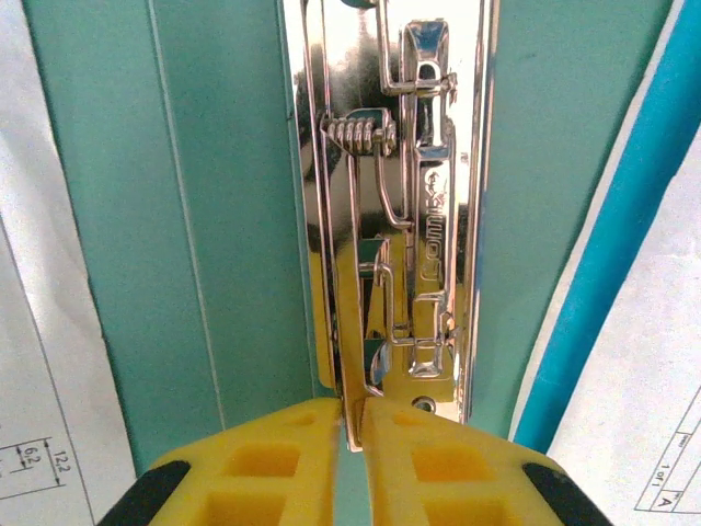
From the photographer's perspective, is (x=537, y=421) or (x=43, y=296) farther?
(x=537, y=421)

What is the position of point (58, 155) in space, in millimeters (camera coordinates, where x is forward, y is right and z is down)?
(72, -49, -18)

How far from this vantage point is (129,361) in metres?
0.086

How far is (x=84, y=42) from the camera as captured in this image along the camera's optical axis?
67 millimetres

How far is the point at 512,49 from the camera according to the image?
0.243ft

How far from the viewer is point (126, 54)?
69 mm

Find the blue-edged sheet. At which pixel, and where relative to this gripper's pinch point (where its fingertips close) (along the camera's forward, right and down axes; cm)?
(613, 252), offset (-0.6, 5.3, -3.6)

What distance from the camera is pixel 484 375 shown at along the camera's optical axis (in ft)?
0.311

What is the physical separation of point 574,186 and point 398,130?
38 millimetres

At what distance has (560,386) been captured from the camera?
9.7cm

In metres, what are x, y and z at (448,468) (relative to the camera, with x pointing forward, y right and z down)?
(0.071, 0.017, 0.034)

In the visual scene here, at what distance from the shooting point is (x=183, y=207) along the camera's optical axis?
7.7 centimetres

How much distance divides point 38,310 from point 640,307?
0.399 ft

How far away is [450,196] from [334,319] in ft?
0.105

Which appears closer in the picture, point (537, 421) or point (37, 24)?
point (37, 24)

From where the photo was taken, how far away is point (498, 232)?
8.5cm

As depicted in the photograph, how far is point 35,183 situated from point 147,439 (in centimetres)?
5.6
